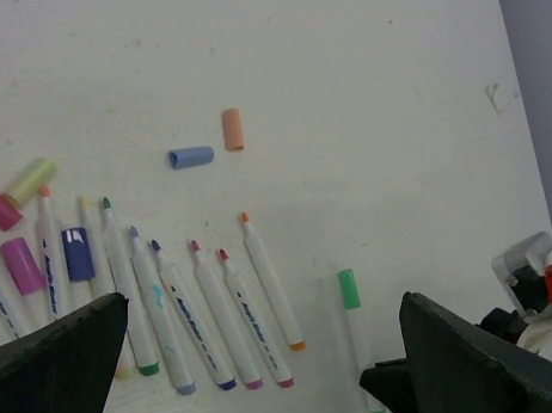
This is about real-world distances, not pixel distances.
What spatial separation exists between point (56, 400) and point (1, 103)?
0.227 metres

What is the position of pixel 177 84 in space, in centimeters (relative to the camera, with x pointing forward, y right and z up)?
(34.3, -7.1, 8.8)

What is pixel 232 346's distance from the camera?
0.318 m

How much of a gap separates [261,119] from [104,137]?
128mm

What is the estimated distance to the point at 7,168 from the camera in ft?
0.877

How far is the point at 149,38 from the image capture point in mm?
337

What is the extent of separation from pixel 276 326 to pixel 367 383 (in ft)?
0.278

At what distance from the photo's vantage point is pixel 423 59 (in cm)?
54.3

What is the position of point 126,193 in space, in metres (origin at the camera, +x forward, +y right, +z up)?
(0.304, -0.096, 0.008)

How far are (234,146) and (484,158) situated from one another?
37.3 centimetres

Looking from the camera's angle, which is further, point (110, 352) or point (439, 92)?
point (439, 92)

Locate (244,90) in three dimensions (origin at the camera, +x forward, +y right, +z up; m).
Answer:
(0.378, -0.025, 0.093)

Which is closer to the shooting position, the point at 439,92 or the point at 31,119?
the point at 31,119

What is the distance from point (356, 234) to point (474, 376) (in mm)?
332

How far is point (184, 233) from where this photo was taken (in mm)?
322

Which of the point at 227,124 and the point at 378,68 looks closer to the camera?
the point at 227,124

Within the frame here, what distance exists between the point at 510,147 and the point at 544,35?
0.214 m

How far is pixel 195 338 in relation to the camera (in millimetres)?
305

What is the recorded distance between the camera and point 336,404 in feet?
1.205

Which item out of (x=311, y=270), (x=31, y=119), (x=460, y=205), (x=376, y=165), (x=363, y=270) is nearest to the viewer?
(x=31, y=119)

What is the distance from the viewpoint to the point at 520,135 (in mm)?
652

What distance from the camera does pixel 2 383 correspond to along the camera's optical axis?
0.083 metres

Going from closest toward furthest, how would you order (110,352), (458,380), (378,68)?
(458,380) → (110,352) → (378,68)
